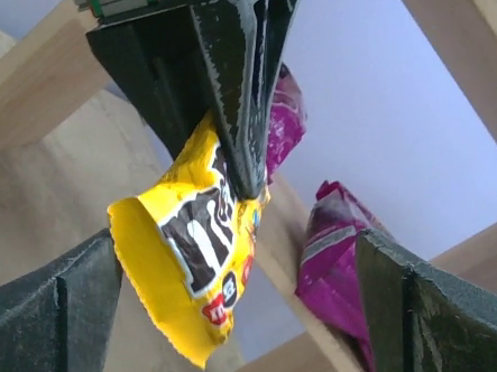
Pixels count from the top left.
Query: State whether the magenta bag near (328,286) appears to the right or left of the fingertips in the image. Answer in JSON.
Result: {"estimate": "right"}
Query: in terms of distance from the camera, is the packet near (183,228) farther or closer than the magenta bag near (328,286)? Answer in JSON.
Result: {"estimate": "closer"}
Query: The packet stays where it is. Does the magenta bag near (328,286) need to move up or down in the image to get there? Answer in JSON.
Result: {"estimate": "up"}
